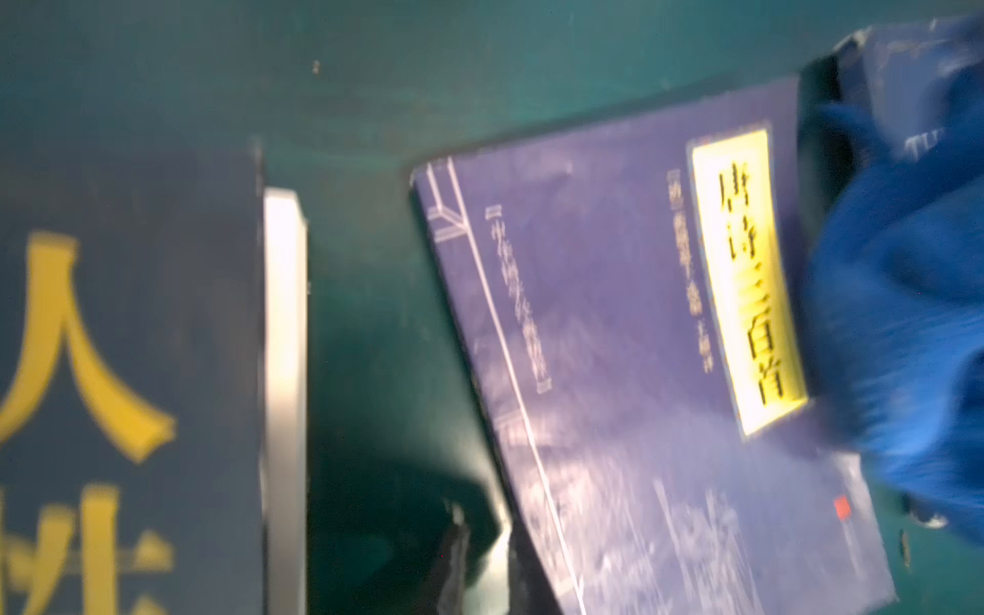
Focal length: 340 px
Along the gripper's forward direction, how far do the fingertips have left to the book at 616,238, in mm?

44 millimetres.

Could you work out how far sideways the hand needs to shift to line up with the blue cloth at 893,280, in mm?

Right: 134 millimetres.

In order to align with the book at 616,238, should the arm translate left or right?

Right.

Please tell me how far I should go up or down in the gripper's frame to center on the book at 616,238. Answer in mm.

Up: 60 millimetres.

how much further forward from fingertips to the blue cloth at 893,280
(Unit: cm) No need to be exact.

4 centimetres.

